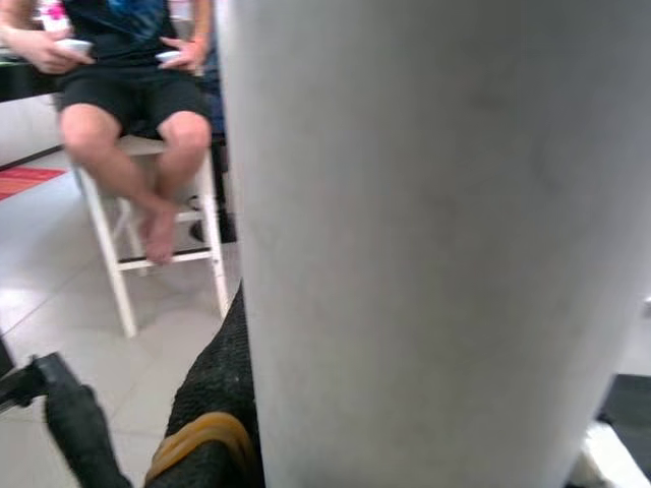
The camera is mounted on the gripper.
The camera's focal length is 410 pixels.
distance the leg at 436,245 and point 344,98
Report lengths in cm. Round it. Number only.
2
distance point 261,469 and point 536,433
Report lengths in cm. Round it. Number only.
4
distance point 373,129 and point 585,138
Report lengths in cm. Round it. Number only.
2
distance point 482,105 and point 237,32
Report lengths in cm. Round it. Number only.
3
Give me the depth of the leg at 436,245. Report lengths in cm. Round it. Number only.
5
Which is closer: point 344,98, point 261,469?
point 344,98
What distance is point 482,105 from the camera at in cm? Round it. Number only.
4
